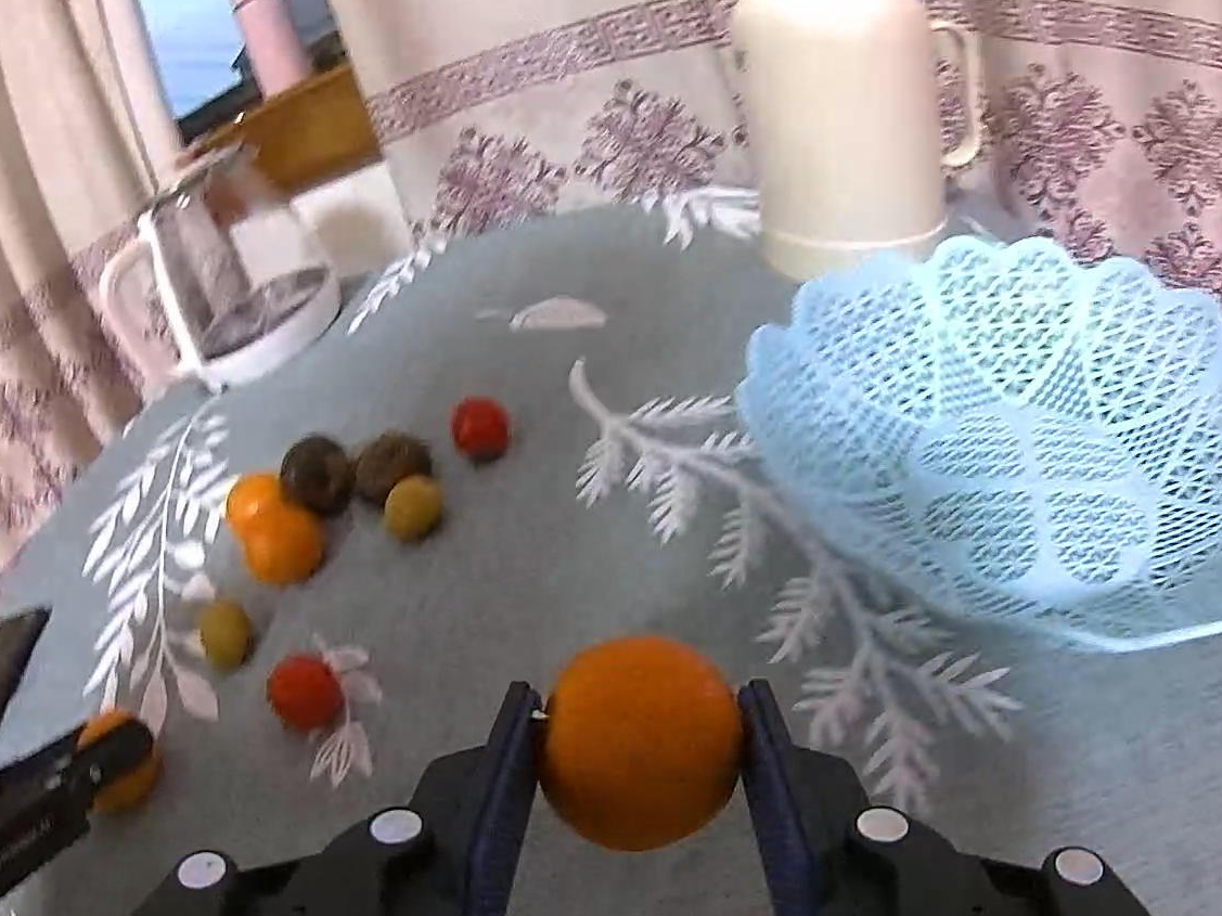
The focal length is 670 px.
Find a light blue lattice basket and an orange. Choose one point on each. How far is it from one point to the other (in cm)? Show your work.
Light blue lattice basket: pixel (1045, 442), depth ≈ 23.1 cm
Orange: pixel (642, 745), depth ≈ 9.4 cm
Difference across the image ≈ 17.6 cm
Depth difference = 23.1 − 9.4 = 13.7 cm
Distance = √(difference across the image² + depth difference²) = √(17.6² + 13.7²) = 22.3 cm
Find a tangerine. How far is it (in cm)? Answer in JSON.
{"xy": [280, 544], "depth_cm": 26.4}
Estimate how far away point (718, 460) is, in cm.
27.3
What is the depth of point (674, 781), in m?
0.093
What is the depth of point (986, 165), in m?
0.531
